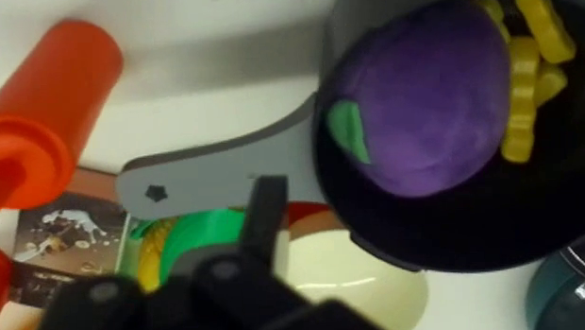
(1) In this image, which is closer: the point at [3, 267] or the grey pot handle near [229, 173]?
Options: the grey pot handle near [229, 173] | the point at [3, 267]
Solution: the grey pot handle near [229, 173]
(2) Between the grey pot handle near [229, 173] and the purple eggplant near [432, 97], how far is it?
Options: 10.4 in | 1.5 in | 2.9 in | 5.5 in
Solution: 2.9 in
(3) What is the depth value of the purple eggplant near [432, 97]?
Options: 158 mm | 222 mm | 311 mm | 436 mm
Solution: 222 mm
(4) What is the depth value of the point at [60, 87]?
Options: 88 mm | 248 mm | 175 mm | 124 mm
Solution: 248 mm
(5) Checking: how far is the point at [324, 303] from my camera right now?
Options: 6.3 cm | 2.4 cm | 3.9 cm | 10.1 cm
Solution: 10.1 cm
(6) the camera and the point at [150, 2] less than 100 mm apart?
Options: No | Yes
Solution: No
